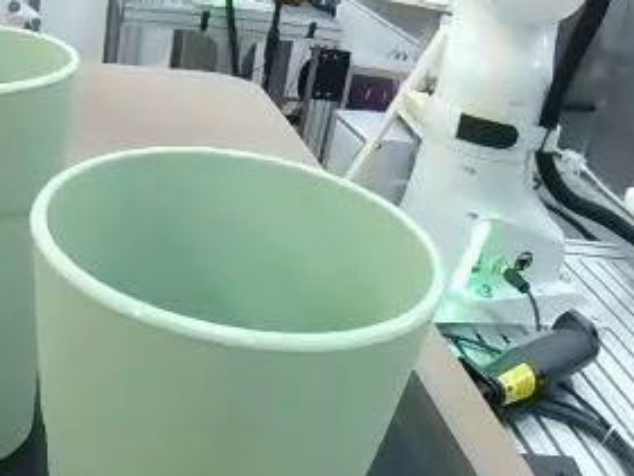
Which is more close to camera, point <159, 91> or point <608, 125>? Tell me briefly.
Comparing point <159, 91> and point <608, 125>, the smaller distance from the camera belongs to point <159, 91>.
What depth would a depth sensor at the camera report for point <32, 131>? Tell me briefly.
The depth of point <32, 131> is 9.2 in.
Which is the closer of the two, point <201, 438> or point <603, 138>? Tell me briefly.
In the depth comparison of point <201, 438> and point <603, 138>, the closer one is point <201, 438>.
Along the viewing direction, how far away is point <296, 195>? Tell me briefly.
Point <296, 195> has a depth from the camera of 7.9 in.
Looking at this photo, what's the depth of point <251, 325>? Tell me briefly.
The camera is separated from point <251, 325> by 8.4 in.
